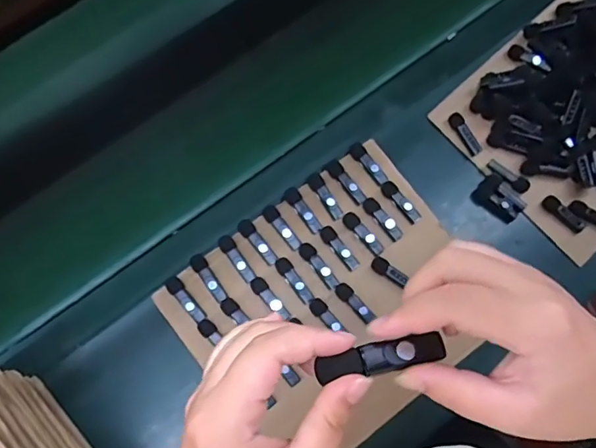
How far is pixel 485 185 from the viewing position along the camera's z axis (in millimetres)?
699

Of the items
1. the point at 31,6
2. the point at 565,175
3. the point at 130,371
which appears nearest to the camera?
the point at 130,371

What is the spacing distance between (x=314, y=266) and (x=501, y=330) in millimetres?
425

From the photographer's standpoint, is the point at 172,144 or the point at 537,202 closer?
the point at 537,202

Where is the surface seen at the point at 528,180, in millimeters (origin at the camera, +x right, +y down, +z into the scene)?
(312, -54, 689)

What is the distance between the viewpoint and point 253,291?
62.1cm

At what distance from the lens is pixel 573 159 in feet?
2.274

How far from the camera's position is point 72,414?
60.5cm

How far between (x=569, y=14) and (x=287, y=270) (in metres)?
0.551

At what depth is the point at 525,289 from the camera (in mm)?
221

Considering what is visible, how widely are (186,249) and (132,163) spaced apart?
0.216 m

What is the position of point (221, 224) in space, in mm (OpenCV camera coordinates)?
(-99, 6, 676)

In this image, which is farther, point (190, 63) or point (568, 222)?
point (190, 63)

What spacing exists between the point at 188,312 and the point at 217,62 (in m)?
0.409

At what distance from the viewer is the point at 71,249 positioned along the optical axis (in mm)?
751

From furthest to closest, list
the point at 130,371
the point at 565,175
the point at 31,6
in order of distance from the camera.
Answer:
the point at 31,6
the point at 565,175
the point at 130,371

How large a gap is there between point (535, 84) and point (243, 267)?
45.4 centimetres

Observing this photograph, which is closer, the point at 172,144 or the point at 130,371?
the point at 130,371

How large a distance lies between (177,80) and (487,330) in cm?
70.7

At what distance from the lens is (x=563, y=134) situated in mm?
690

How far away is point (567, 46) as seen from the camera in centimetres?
73.9

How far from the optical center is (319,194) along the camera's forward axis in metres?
0.658

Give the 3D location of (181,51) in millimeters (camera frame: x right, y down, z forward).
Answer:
(-172, -248, 808)
